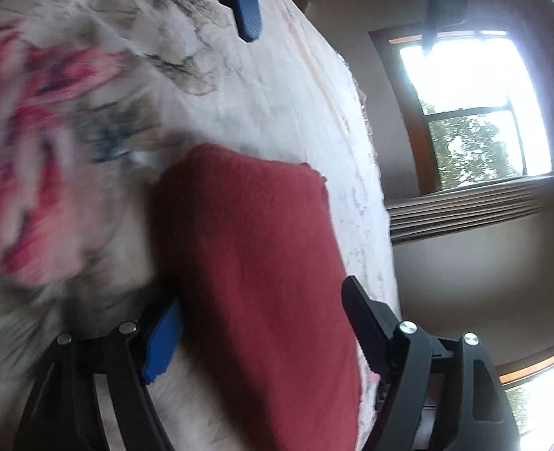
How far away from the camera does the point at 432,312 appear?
1.663 m

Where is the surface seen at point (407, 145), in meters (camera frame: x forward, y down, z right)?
(1.545, -0.588, 0.981)

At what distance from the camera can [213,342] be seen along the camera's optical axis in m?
0.098

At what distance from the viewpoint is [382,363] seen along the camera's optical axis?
0.070 meters

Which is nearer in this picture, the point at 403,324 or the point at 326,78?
the point at 403,324

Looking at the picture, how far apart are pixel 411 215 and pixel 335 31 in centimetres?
159.9

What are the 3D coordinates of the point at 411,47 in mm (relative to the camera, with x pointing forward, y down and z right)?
(1370, -1480, 1159)

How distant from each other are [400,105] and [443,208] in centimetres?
81.8

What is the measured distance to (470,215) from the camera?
1.301m

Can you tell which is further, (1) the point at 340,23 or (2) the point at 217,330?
(1) the point at 340,23

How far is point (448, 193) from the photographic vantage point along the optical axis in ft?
4.471

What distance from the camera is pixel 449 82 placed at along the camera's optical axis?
1.339 m

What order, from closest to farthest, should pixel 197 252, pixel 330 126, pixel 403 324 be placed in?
pixel 403 324 → pixel 197 252 → pixel 330 126

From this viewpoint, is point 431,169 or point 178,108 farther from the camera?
point 431,169

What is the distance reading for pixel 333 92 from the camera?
20.92 inches

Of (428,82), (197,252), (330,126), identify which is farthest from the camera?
(428,82)

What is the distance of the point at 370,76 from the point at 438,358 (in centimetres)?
199.0

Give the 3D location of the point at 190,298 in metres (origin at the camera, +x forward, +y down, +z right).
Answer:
(0.097, 0.032, -0.038)

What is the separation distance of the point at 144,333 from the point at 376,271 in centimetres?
67.2

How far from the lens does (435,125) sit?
4.936 ft

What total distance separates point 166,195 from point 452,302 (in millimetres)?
2242

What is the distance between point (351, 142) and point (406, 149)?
4.115ft

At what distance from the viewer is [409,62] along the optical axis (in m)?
1.431
